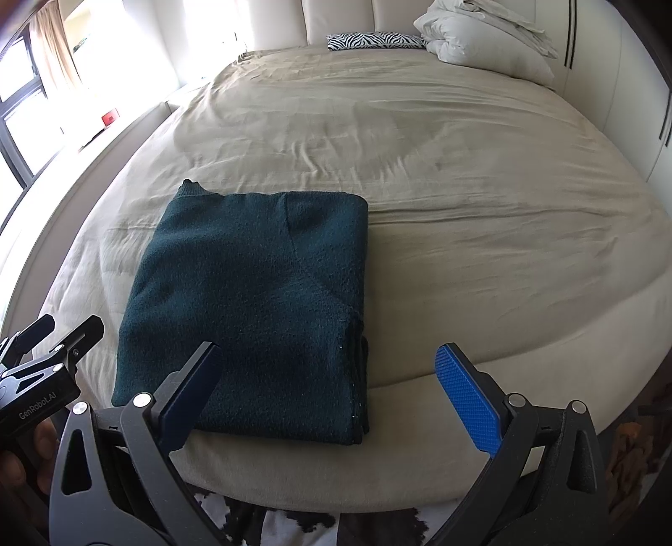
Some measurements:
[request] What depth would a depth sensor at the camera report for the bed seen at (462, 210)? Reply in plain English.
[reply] Around 0.290 metres.
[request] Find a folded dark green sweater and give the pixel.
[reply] (252, 303)
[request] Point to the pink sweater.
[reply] I can't find the pink sweater in this picture.
